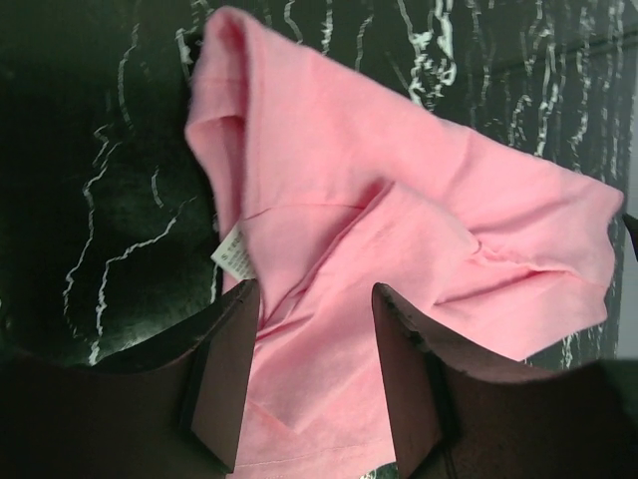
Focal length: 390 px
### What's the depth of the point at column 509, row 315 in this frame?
about 39.1 centimeters

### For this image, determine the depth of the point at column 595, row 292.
about 56.8 centimeters

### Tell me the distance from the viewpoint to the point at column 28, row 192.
about 13.8 centimeters

